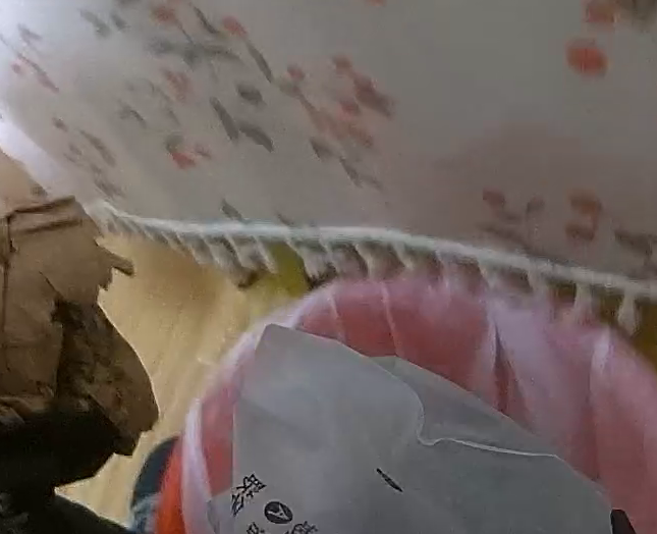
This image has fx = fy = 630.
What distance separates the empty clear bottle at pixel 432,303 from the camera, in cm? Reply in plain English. The camera can't see the empty clear bottle from here.
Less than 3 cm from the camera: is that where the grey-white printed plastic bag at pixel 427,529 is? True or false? false
